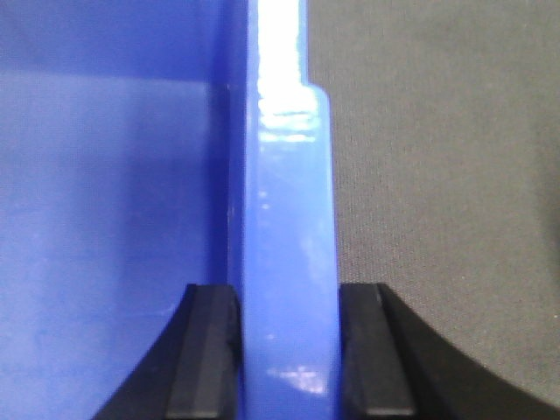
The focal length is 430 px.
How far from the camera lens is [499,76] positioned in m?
0.35

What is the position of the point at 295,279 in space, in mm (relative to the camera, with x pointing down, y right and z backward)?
(19, 4, -101)

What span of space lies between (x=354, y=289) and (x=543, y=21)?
37.1 cm

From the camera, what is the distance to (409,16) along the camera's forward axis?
0.35m

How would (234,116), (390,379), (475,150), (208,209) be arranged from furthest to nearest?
(475,150) → (208,209) → (234,116) → (390,379)

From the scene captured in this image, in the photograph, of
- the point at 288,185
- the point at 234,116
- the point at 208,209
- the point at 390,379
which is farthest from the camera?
the point at 208,209

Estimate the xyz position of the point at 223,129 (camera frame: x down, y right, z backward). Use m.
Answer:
(-0.045, -0.037, -0.290)

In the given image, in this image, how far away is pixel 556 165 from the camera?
1.084ft

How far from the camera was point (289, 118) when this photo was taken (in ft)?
0.38

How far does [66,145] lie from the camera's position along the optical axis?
27.5 centimetres

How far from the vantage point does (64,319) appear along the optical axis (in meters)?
0.24

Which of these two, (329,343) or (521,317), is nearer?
(329,343)

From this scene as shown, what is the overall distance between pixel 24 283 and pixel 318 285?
0.708 ft

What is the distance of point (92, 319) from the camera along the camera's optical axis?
245 mm

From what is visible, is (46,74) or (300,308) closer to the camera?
(300,308)

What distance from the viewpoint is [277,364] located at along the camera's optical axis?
9.6 centimetres

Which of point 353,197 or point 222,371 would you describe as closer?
point 222,371

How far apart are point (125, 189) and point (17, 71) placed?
10.4cm

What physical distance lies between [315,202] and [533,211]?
0.28m

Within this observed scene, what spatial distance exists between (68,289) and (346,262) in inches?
6.77

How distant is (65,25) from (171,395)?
23.6 cm

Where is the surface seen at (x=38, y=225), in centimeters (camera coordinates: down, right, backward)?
(1.7, -14.2, -25.9)

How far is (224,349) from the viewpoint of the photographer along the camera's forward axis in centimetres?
8.7
